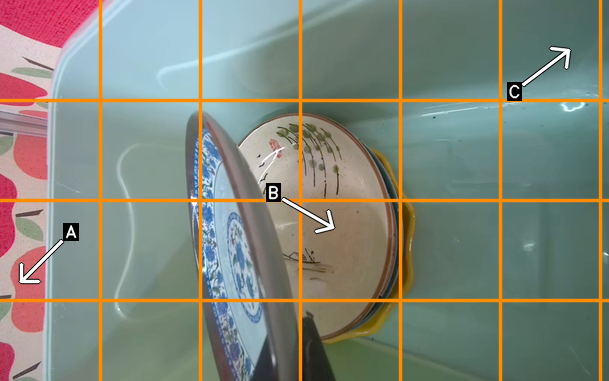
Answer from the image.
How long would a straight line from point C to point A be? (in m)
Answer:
About 0.930 meters
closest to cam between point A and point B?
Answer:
Point B
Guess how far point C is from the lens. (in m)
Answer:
About 0.134 meters
